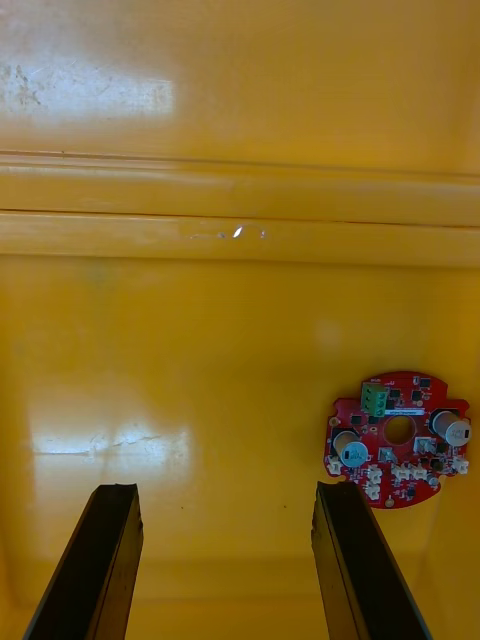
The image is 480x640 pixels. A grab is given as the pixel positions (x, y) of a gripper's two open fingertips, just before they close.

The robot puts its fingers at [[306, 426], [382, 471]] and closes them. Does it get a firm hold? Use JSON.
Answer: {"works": true}

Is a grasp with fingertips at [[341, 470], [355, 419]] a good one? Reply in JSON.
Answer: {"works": true}

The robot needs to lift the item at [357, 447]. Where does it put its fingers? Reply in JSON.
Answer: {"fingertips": [[320, 460], [377, 429]]}

